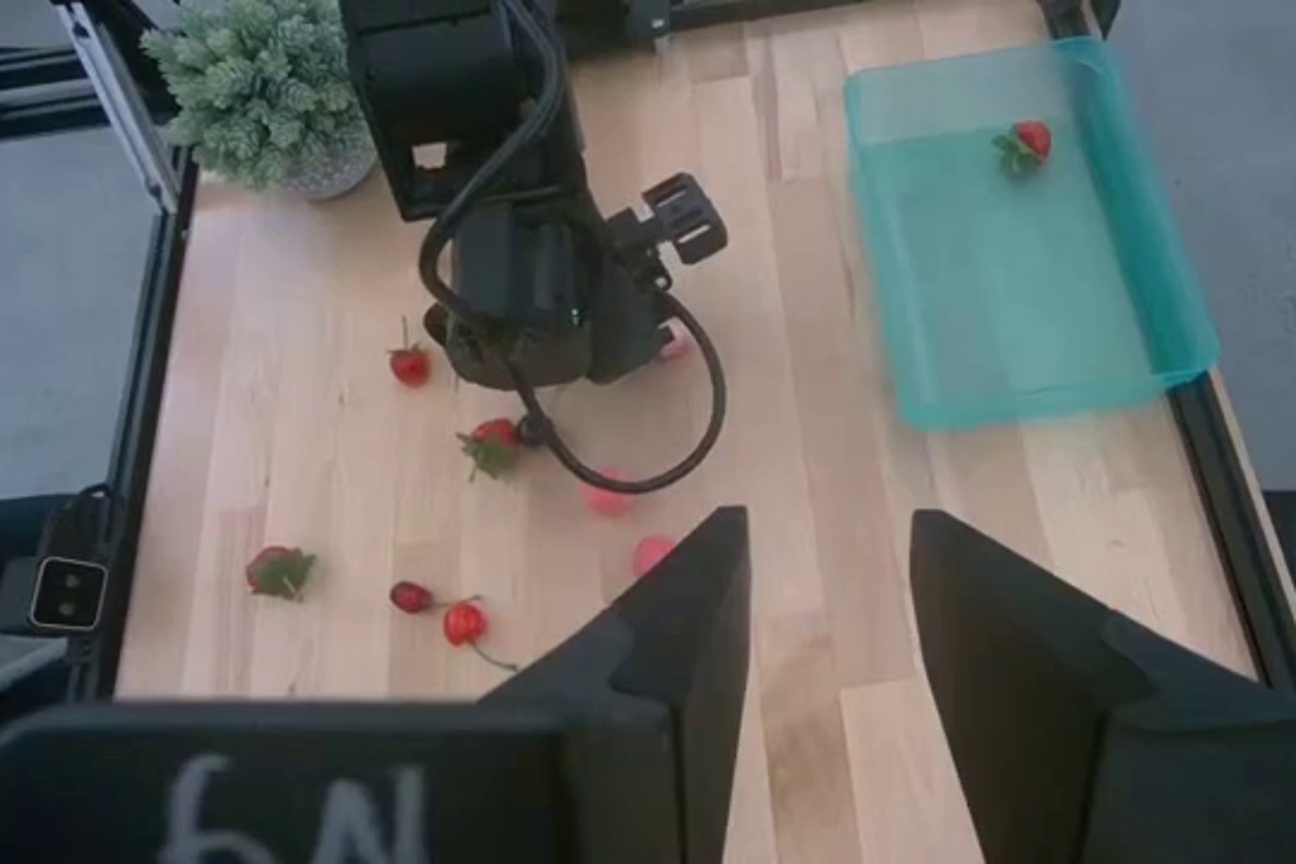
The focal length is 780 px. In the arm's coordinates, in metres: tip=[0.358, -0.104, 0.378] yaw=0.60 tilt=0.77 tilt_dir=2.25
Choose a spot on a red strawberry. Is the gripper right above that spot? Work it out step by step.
Red strawberry: pixel (488, 442)
Where the gripper would land: (811, 722)
Error right in the image ≈ -0.206 m
Error up in the image ≈ 0.170 m
Image right, in the arm's axes = (cos(yaw), sin(yaw)) = (cos(0.60), sin(0.60)) = (0.825, 0.565)
Image up, in the arm's axes = (-sin(yaw), cos(yaw)) = (-0.565, 0.825)
Move = error right × image right + error up × image up = -0.206 × (0.825, 0.565) + 0.170 × (-0.565, 0.825) = (-0.266, 0.024) m
New position = tip + move = (0.358, -0.104) + (-0.266, 0.024) = (0.092, -0.080) m
Distance to move = √((-0.266)² + 0.024²) = 0.267 m
Lined up (within 0.02 m)? 0.267 ≥ 0.02, so no
